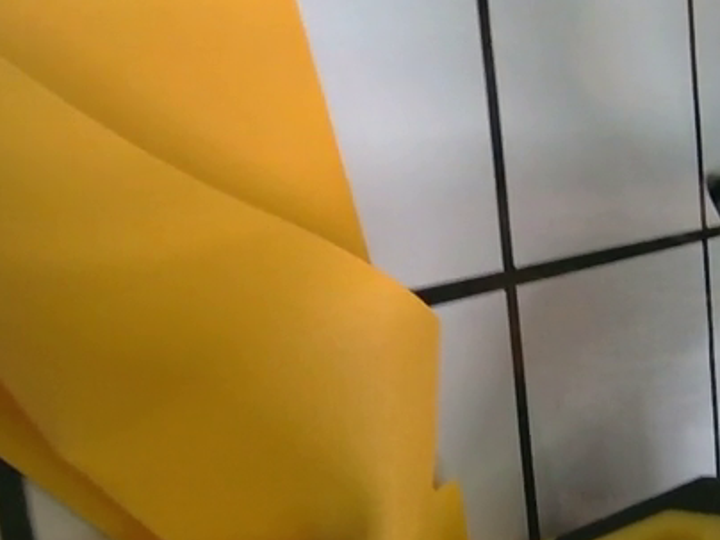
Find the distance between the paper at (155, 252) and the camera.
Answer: In camera coordinates, the paper at (155, 252) has a depth of 0.071 meters.
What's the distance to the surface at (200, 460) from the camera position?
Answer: The range from the camera to the surface at (200, 460) is 0.074 meters.
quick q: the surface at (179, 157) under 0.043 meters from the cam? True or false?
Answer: false
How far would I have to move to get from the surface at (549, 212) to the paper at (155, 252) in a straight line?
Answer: The distance of the surface at (549, 212) from the paper at (155, 252) is about 0.106 meters.
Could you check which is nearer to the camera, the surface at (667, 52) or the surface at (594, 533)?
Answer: Between the surface at (667, 52) and the surface at (594, 533), the one more in the foreground is the surface at (594, 533).
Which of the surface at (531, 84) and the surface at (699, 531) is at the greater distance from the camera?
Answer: Comparing the surface at (531, 84) with the surface at (699, 531), the object at greater depth is the surface at (531, 84).
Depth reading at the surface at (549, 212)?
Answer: In this image, the depth of the surface at (549, 212) is roughly 0.156 meters.
